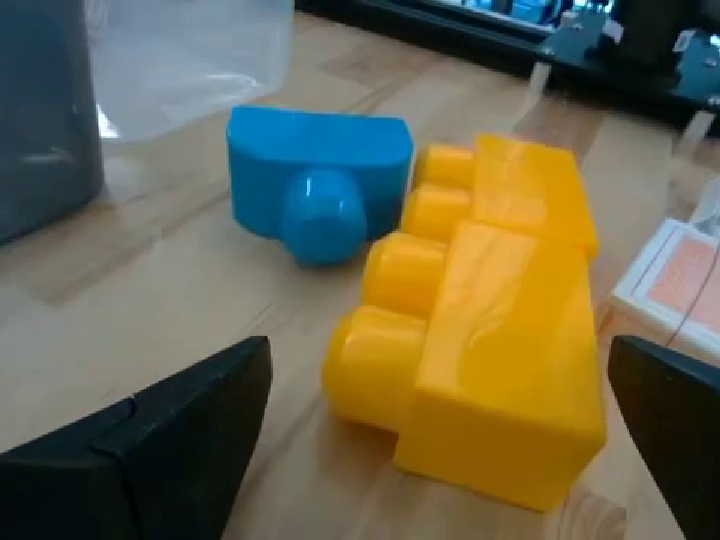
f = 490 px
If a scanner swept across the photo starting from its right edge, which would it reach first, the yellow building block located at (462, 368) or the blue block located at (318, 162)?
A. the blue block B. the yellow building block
B
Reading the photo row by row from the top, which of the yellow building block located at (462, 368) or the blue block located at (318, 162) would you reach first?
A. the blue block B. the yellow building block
A
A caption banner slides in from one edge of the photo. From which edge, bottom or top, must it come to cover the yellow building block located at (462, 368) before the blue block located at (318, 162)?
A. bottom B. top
A
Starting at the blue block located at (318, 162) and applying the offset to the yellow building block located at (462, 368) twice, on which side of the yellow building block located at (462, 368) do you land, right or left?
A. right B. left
A
